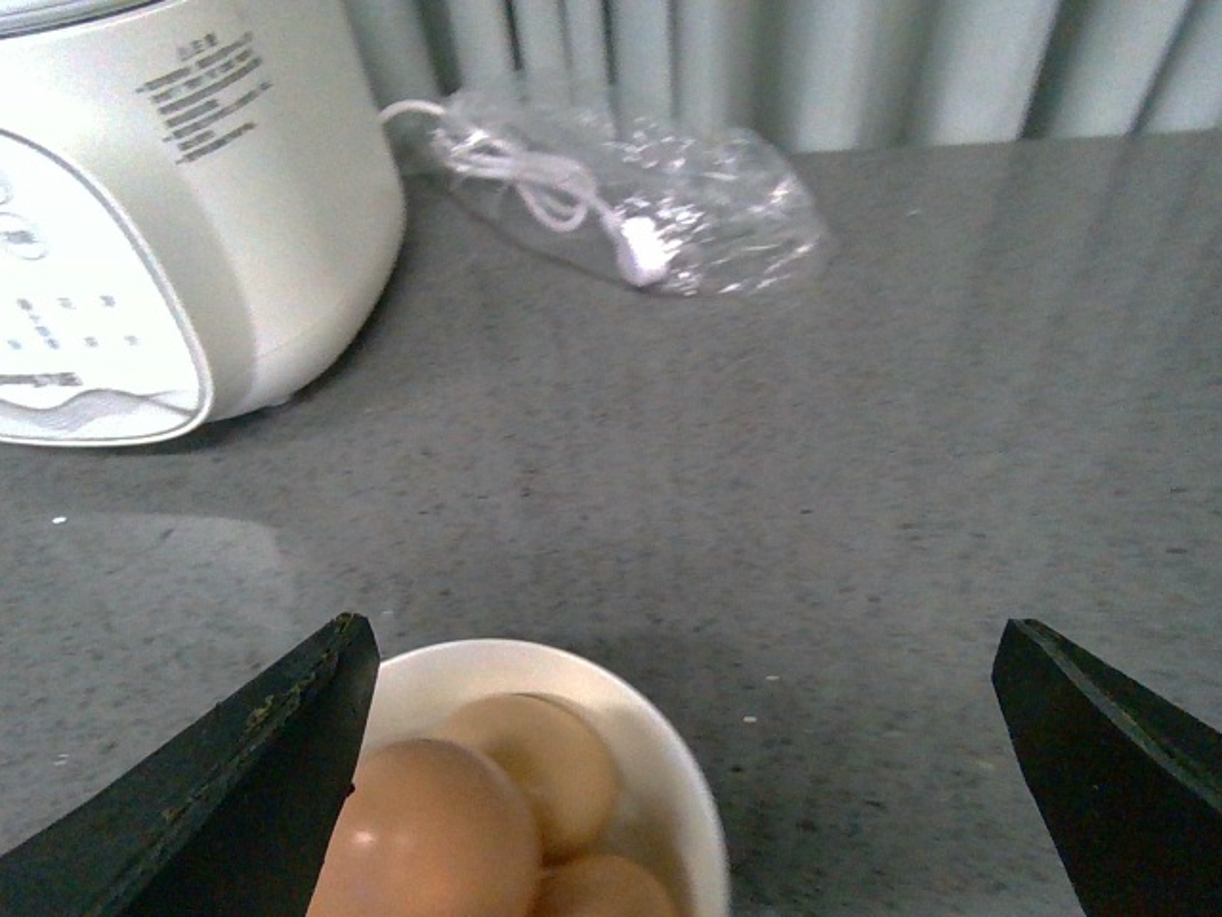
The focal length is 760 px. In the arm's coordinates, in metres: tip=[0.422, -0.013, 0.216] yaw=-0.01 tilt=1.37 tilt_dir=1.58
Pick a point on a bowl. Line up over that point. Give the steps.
Bowl: at (669, 782)
Spot straight below the gripper: (691, 894)
Offset right in the picture ≈ -0.004 m
Offset up in the picture ≈ 0.024 m
Picture right, in the arm's axes = (cos(yaw), sin(yaw)) = (cos(-0.01), sin(-0.01)) = (1.000, -0.010)
Picture up, in the arm's axes = (-sin(yaw), cos(yaw)) = (0.010, 1.000)
Move = offset right × picture right + offset up × picture up = -0.004 × (1.000, -0.010) + 0.024 × (0.010, 1.000) = (-0.004, 0.024) m
Target = tip + move = (0.422, -0.013) + (-0.004, 0.024) = (0.418, 0.011) m
Length of the move = √((-0.004)² + 0.024²) = 0.024 m
Already lined up (within 0.02 m)? 0.024 ≥ 0.02, so no
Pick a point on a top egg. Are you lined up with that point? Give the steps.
Top egg: at (430, 841)
Spot straight below the gripper: (691, 894)
Offset right in the picture ≈ -0.046 m
Offset up in the picture ≈ -0.003 m
Picture right, in the arm's axes = (cos(yaw), sin(yaw)) = (cos(-0.01), sin(-0.01)) = (1.000, -0.010)
Picture up, in the arm's axes = (-sin(yaw), cos(yaw)) = (0.010, 1.000)
Move = offset right × picture right + offset up × picture up = -0.046 × (1.000, -0.010) + (-0.003) × (0.010, 1.000) = (-0.046, -0.003) m
Target = tip + move = (0.422, -0.013) + (-0.046, -0.003) = (0.376, -0.016) m
Length of the move = √((-0.046)² + (-0.003)²) = 0.046 m
Lined up (within 0.02 m)? 0.046 ≥ 0.02, so no
